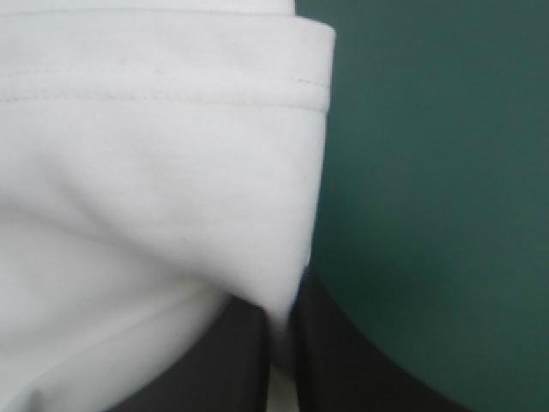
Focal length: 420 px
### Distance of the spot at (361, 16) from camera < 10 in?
yes

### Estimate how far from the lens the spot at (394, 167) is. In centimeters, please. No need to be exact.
about 17 cm

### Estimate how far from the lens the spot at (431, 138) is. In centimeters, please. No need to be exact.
about 16 cm

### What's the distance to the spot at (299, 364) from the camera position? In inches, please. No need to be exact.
about 4 in

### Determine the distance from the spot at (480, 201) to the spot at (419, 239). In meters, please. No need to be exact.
about 0.03 m

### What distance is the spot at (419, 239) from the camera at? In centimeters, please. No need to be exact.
about 17 cm

